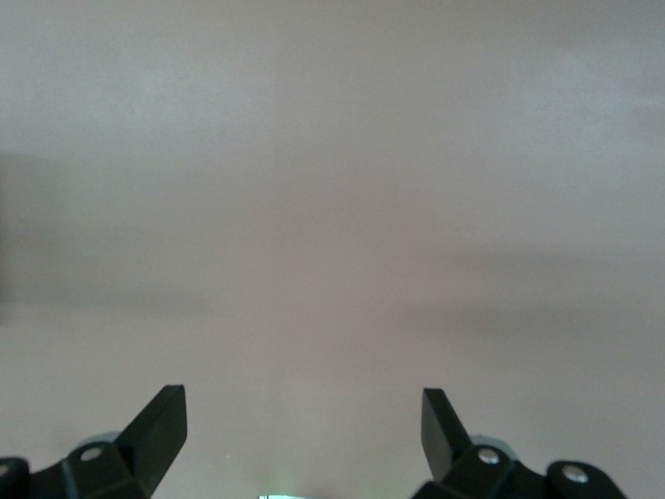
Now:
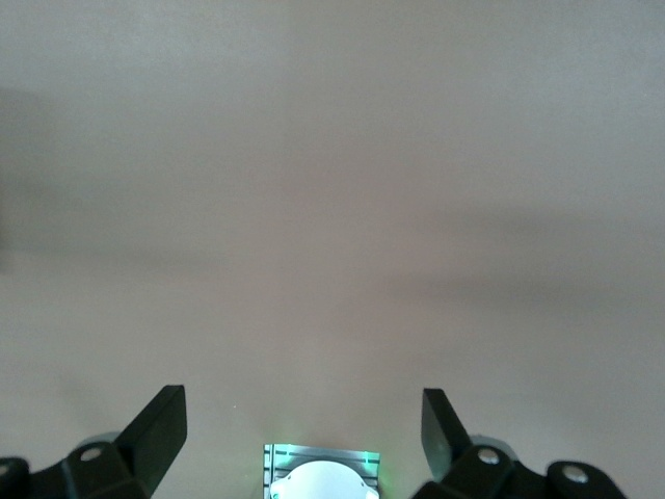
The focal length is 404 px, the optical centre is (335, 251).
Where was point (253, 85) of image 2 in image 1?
[244, 146]
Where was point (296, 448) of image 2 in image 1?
[291, 498]
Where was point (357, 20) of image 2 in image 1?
[338, 87]
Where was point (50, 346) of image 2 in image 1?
[46, 398]
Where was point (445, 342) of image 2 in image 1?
[436, 385]
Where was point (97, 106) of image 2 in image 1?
[101, 168]
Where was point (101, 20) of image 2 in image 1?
[108, 93]
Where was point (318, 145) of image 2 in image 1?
[306, 198]
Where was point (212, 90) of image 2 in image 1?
[207, 151]
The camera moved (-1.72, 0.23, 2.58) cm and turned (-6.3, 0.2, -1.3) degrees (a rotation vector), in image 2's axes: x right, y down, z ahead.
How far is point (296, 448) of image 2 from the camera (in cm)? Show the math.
In image 1: (291, 498)
Lens distortion: small
Without the rotation = (291, 498) rotated by (6.3, -0.2, 1.3) degrees = (287, 440)
Shift in x = 287 - 296 = -9 px, too small to triangulate
Depth by eye ≈ 67.3 cm
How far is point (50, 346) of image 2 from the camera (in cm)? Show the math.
In image 1: (46, 398)
Lens distortion: small
Without the rotation = (46, 398) rotated by (6.3, -0.2, 1.3) degrees = (50, 343)
Shift in y = 343 - 346 = -3 px, too small to triangulate
Depth by eye ≈ 62.1 cm
